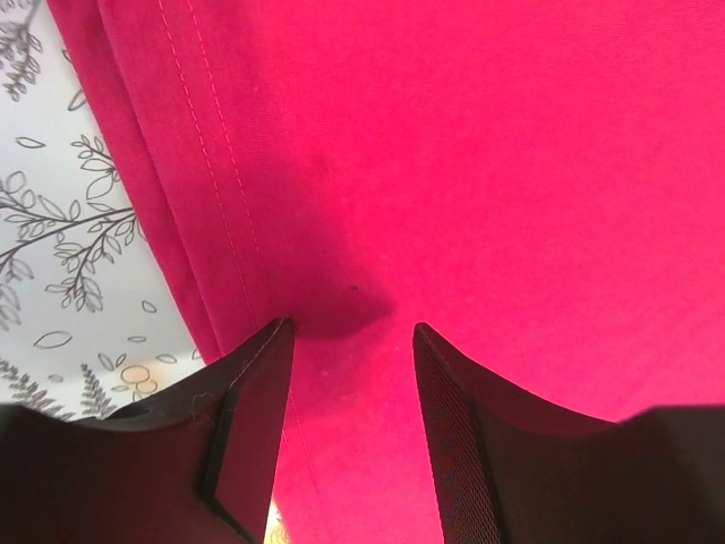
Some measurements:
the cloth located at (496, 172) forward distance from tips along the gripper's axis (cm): 3.7
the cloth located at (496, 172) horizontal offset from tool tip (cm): right by 4.8
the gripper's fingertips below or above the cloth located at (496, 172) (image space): below
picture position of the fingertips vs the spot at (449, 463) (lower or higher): higher
